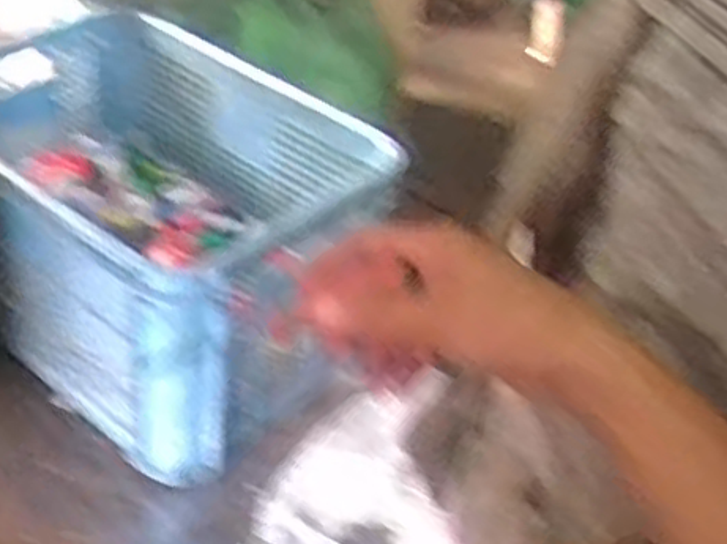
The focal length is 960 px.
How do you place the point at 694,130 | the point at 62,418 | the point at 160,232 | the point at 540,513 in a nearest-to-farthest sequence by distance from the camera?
the point at 694,130 < the point at 540,513 < the point at 62,418 < the point at 160,232

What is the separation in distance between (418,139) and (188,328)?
2.271 ft

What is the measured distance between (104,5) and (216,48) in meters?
0.172

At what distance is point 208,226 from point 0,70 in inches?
14.00

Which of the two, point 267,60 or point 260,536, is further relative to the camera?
point 267,60

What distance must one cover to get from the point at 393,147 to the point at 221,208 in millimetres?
323

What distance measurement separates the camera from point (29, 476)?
103.5 cm

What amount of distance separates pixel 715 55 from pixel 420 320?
0.227m

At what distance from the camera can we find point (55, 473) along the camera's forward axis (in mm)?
1042

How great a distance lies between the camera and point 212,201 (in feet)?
4.201

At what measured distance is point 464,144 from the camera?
1.437 metres

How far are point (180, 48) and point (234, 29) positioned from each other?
16.3 cm

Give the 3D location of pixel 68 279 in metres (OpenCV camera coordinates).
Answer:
(-0.305, 0.008, 0.969)

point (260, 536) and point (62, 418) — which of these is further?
point (62, 418)

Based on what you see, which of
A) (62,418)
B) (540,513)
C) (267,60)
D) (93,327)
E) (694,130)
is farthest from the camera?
(267,60)

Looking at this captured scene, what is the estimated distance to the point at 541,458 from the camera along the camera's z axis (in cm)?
79.8

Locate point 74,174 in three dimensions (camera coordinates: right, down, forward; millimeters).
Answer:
(-383, -130, 1249)

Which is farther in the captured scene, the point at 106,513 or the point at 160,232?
the point at 160,232

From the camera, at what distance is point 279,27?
134.5 centimetres

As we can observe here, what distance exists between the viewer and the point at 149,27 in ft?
3.930

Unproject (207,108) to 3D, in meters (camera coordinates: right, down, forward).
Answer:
(-0.200, -0.210, 1.221)

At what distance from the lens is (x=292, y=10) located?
134.4cm

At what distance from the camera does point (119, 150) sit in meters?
1.303
